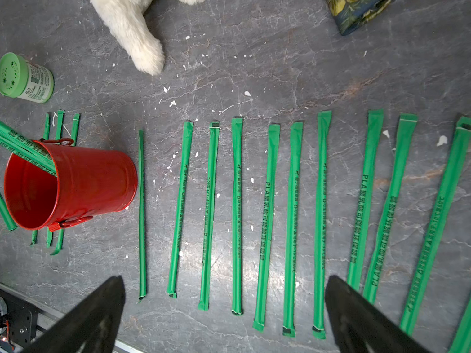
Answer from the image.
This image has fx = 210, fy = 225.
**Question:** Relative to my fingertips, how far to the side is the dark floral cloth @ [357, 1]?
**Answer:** right: 0.132 meters

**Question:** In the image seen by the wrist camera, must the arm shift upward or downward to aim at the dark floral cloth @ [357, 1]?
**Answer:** up

